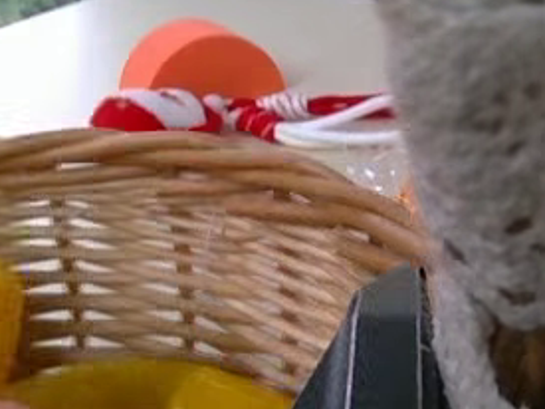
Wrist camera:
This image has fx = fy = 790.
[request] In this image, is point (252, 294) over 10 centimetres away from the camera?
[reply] yes
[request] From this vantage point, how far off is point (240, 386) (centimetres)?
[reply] 21.3 centimetres
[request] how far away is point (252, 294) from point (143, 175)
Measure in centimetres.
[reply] 4.1 centimetres
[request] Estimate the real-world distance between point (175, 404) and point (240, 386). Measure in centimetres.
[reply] 1.8 centimetres
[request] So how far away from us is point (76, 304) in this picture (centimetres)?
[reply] 22.3 centimetres
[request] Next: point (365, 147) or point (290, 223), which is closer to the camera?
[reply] point (290, 223)
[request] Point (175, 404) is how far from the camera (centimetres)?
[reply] 21.4 centimetres
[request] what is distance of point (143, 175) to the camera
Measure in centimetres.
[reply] 20.9 centimetres
